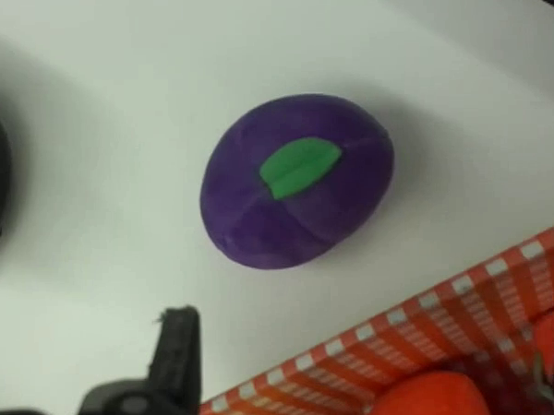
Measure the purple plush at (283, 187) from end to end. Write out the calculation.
Actual size ≈ 7.9 cm
Edge pixels: (221, 250), (362, 109)
Size in the image = √((362 − 221)² + (250 − 109)²) = 199 px
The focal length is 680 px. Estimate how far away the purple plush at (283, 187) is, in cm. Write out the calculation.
Distance from the camera = focal length × actual size ÷ size in the image = 680 × 7.9 ÷ 199 = 27.0 cm
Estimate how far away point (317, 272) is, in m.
0.31
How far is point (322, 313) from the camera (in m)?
0.31
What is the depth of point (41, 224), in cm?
36.6
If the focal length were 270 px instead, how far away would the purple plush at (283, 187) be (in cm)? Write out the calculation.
Distance from the camera = focal length × actual size ÷ size in the image = 270 × 7.9 ÷ 199 = 10.7 cm
